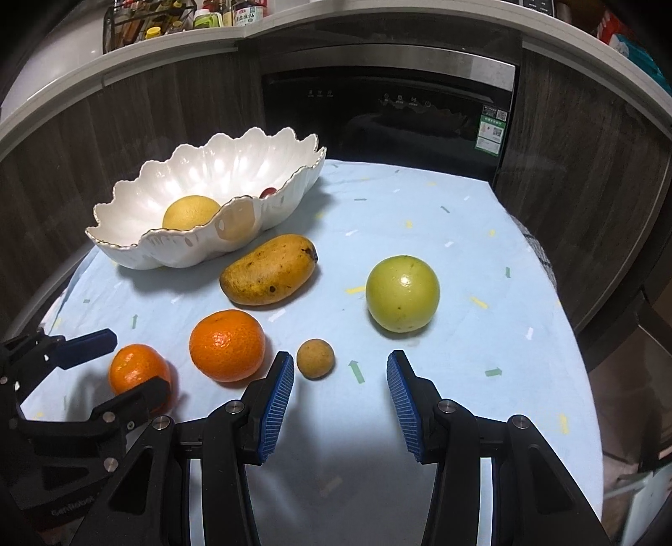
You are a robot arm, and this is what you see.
A gripper closing on the small brown longan needs an opening of about 0.9 inches.
A grasp on the green apple requires a jaw opening of about 1.8 inches.
The small brown longan is at a depth of 5.6 inches.
At full length, the mango at <269, 274> measures close to 2.9 inches.
The camera depth at the white scalloped bowl is 12.9 inches.
